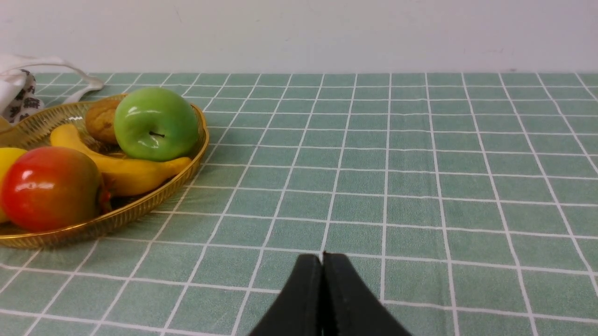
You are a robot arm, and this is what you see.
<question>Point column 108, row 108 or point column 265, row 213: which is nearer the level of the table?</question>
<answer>point column 265, row 213</answer>
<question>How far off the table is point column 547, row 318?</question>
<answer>0.000 metres</answer>
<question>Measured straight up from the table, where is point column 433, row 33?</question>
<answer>0.055 metres</answer>
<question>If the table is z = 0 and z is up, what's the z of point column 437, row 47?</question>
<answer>0.035 metres</answer>
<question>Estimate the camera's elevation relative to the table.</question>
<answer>0.244 metres</answer>
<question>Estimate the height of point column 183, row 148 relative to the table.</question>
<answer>0.029 metres</answer>
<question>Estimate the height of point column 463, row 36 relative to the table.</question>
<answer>0.050 metres</answer>
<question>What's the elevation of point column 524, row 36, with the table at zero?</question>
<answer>0.049 metres</answer>
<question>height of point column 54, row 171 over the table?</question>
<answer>0.067 metres</answer>
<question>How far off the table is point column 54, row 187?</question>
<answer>0.059 metres</answer>
